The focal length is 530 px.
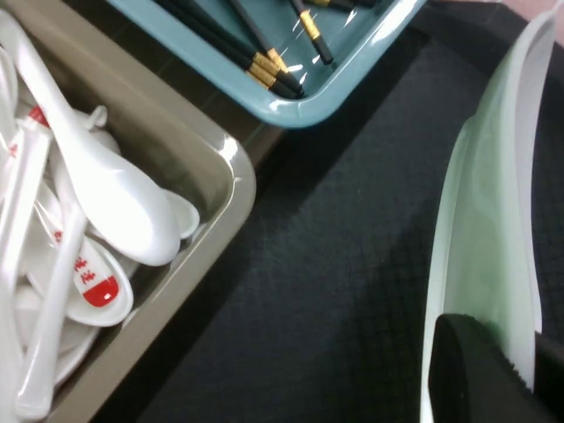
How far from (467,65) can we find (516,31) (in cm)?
3.8

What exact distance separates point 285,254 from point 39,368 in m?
0.16

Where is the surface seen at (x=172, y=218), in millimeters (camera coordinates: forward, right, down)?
(284, -59, 4)

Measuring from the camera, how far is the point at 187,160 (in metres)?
0.29

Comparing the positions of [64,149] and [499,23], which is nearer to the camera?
[64,149]

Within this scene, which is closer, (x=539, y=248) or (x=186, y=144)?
(x=186, y=144)

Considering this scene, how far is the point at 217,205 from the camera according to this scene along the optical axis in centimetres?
28.5

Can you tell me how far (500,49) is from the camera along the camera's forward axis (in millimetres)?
385

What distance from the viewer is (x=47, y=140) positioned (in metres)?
0.27

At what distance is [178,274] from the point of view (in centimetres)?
25.2

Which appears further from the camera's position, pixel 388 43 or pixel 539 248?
pixel 539 248

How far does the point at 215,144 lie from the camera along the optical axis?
0.27 metres

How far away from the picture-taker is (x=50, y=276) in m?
0.27

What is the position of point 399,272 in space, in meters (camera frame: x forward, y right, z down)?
(0.357, 0.079, 0.041)

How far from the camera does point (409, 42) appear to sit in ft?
1.29

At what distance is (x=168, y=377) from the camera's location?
32.4cm

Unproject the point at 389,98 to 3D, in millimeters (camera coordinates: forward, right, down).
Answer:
(382, 77, -81)

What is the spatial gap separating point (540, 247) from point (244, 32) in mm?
258

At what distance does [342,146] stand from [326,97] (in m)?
0.09

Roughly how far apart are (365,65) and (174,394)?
0.22m

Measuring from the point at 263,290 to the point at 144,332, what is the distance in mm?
111
